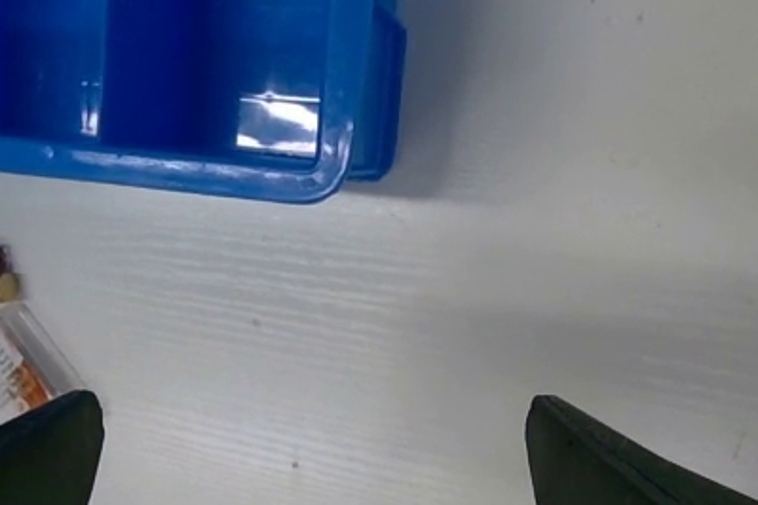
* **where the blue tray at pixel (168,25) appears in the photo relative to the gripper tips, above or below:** above
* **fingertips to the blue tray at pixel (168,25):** 18.4 centimetres
